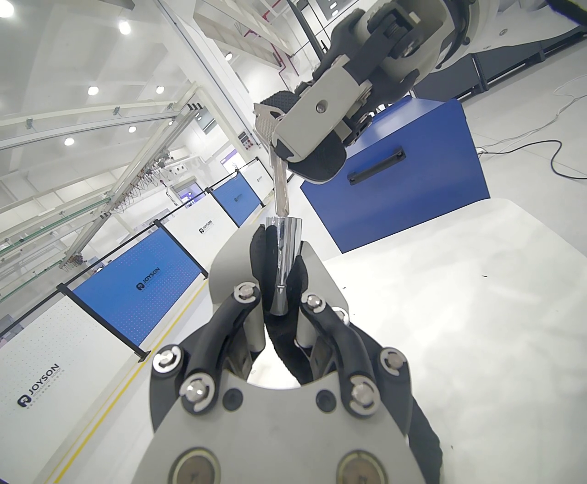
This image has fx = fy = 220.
How far into the scene is the lock at (285,256), counting from the camera? Answer in meters. Roughly is fine.
=> 0.1 meters
Say how much deeper the spot at (112,34) sits than the panels at (114,284). Answer in meters. Roughly is fine.
=> 0.7 meters
Camera-to-spot at (129,243) range? Answer in meters. Roughly is fine.
=> 2.9 meters
Distance from camera to the spot at (75,100) minus distance to the key at (281,184): what is it? Answer in meters. Roughly is fine.
=> 3.6 meters
Which has more distance from the camera: the spot at (85,46) or the spot at (213,126)?
=> the spot at (213,126)
Verify: the spot at (98,295) has smaller depth from the camera than the spot at (468,170). Answer yes or no.
=> no
